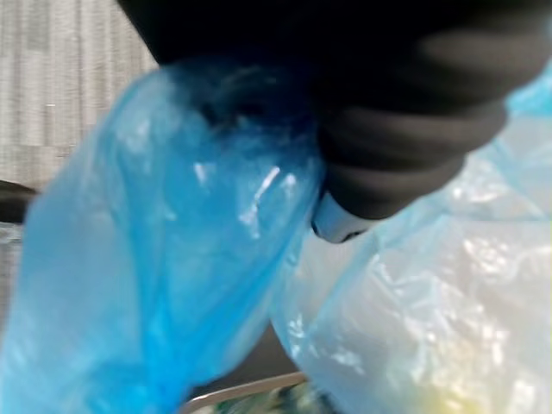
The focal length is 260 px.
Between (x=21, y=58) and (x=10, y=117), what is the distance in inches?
4.56

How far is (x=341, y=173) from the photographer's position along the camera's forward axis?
66 millimetres

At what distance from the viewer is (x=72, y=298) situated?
0.111 m

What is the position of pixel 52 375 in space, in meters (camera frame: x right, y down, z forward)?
(-0.083, 0.057, 0.091)

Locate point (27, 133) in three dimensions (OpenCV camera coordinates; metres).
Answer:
(-0.459, -0.146, 0.459)

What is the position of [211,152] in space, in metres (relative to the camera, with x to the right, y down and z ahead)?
(-0.019, -0.017, 0.069)

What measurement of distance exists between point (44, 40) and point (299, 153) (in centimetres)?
68.8

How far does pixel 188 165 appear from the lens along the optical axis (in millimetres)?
72

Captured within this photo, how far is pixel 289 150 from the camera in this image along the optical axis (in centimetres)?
7.2

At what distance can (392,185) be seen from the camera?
6.2 cm

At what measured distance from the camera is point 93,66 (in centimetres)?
51.1

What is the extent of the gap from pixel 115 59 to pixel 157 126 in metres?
0.628

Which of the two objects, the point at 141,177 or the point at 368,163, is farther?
the point at 141,177

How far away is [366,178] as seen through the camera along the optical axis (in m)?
0.062

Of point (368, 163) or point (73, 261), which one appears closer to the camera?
point (368, 163)

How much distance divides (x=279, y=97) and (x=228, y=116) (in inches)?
0.52

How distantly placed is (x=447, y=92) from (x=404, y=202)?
3.2 cm

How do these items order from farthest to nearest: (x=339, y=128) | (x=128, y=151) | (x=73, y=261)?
1. (x=73, y=261)
2. (x=128, y=151)
3. (x=339, y=128)

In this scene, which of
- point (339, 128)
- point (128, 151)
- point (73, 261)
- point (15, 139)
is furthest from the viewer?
point (15, 139)

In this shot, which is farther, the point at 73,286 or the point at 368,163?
the point at 73,286

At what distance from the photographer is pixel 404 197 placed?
66mm

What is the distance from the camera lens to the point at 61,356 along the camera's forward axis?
10.1 centimetres

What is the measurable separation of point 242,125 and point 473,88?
48mm
